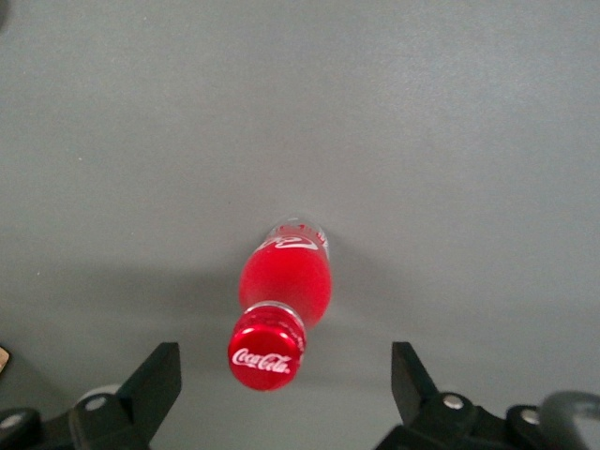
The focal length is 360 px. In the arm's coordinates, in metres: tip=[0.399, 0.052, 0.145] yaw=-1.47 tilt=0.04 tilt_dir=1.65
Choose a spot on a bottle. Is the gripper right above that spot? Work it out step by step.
Bottle: pixel (286, 274)
Going straight down, the gripper lands at: (281, 349)
Error right in the picture ~ 0.002 m
Error up in the picture ~ 0.027 m
Picture right, in the arm's axes = (cos(yaw), sin(yaw)) = (cos(-1.47), sin(-1.47)) = (0.101, -0.995)
Picture up, in the arm's axes = (-sin(yaw), cos(yaw)) = (0.995, 0.101)
Move = error right * picture right + error up * picture up = 0.002 * (0.101, -0.995) + 0.027 * (0.995, 0.101) = (0.027, 0.001) m
New position = tip + move = (0.399, 0.052) + (0.027, 0.001) = (0.426, 0.053) m
Length of the move = sqrt(0.027**2 + 0.001**2) = 0.027 m
Lined up (within 0.02 m)? 0.027 >= 0.02, so no
